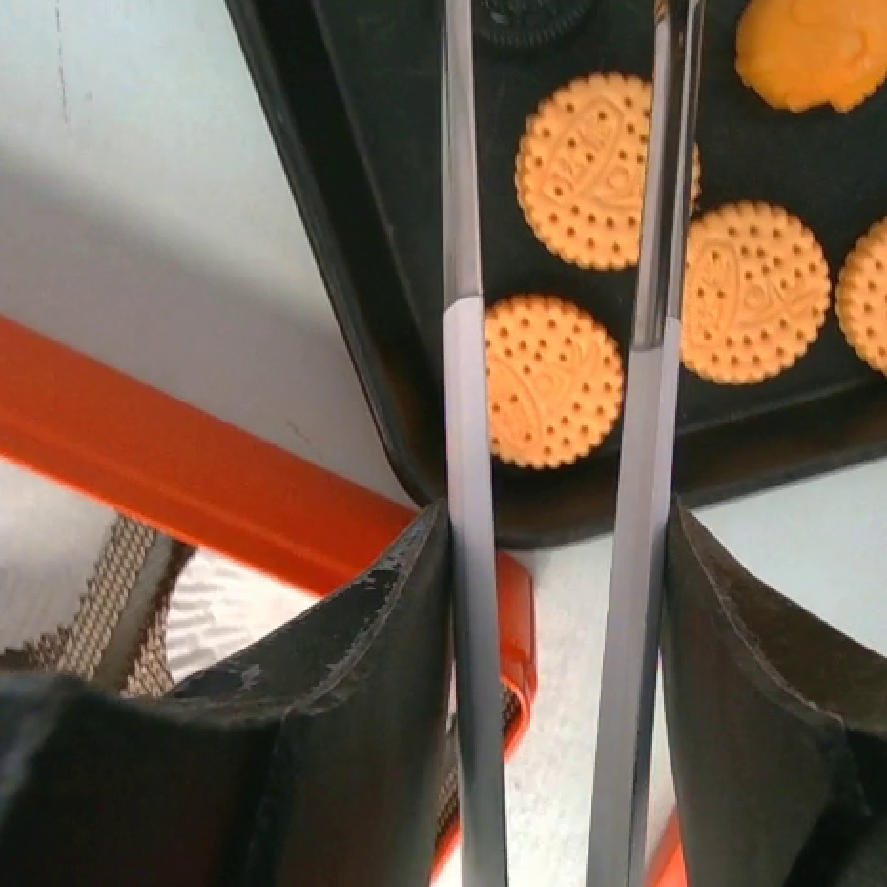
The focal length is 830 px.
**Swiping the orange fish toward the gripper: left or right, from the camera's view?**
left

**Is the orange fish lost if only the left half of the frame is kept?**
yes

